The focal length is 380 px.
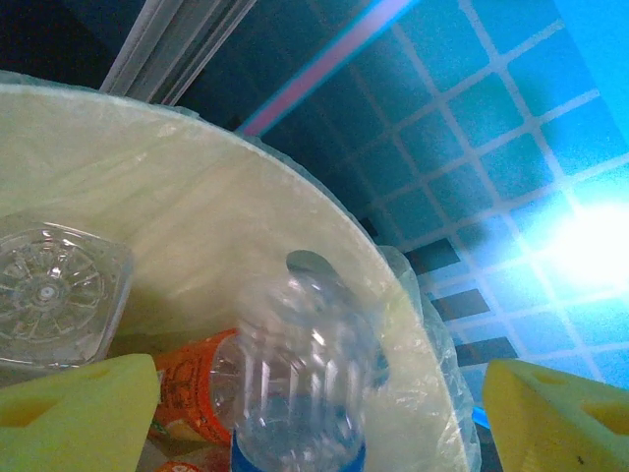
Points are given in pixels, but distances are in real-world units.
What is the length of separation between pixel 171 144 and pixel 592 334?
268 millimetres

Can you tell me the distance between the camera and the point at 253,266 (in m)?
0.222

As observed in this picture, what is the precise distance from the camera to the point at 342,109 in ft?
0.835

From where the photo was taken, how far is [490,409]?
0.290ft

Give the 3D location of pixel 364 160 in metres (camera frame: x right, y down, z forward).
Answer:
(0.034, -0.051, 0.264)

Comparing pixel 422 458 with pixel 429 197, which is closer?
pixel 422 458

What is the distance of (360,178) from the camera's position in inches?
10.67

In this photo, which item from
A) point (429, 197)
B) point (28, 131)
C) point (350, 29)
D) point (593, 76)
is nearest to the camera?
point (28, 131)

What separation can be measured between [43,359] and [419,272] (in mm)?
228

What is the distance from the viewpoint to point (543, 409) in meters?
0.069

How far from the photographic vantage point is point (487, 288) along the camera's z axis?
262mm

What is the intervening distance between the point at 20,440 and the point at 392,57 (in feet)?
0.768

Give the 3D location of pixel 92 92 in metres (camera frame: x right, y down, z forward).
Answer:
(-0.066, -0.043, 0.114)

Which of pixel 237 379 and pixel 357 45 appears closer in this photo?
pixel 237 379

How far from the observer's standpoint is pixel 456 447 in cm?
17.5

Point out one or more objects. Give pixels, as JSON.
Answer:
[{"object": "blue-labelled bottle", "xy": [301, 384]}]

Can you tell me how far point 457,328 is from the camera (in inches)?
11.36

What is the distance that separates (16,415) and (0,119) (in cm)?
8.2
